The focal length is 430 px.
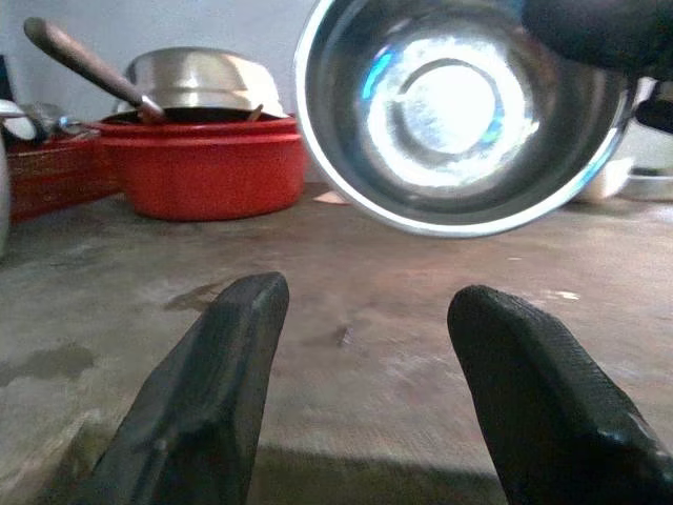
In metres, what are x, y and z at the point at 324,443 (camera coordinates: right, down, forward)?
(-0.005, 0.071, 0.160)

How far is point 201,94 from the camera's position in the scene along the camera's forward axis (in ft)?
1.478

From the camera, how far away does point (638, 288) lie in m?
0.313

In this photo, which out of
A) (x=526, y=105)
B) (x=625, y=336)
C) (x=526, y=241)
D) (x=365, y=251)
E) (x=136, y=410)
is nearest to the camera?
(x=136, y=410)

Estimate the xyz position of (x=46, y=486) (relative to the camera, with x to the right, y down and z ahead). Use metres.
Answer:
(-0.096, 0.076, 0.139)

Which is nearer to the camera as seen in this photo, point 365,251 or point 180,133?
point 365,251

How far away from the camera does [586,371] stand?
63 millimetres

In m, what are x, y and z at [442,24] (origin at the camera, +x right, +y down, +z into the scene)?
(0.047, -0.103, 0.183)

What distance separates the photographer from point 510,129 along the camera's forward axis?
184 mm

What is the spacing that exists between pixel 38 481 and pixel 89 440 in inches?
0.76

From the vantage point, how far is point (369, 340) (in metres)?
0.231

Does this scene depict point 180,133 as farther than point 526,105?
Yes

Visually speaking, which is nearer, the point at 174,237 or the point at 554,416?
the point at 554,416

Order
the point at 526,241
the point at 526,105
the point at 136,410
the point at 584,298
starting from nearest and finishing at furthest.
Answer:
the point at 136,410, the point at 526,105, the point at 584,298, the point at 526,241

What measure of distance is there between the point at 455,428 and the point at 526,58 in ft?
0.518

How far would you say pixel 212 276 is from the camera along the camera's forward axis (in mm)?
324

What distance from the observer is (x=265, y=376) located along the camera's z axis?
0.271 feet

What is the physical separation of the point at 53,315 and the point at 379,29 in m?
0.250

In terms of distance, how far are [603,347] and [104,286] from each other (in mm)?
326

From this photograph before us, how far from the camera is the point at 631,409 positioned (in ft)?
0.192

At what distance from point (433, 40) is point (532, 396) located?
6.73 inches

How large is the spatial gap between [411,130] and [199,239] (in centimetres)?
29.5

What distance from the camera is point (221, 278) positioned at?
0.321 metres
